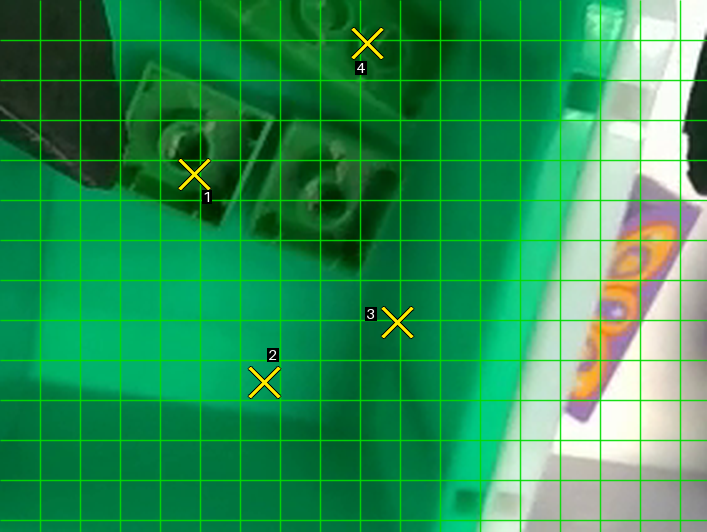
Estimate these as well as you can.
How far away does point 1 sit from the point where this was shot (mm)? 237
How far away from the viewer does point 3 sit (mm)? 260
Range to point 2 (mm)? 279
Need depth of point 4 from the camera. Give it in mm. 243
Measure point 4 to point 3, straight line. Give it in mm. 72
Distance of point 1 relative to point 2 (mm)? 71
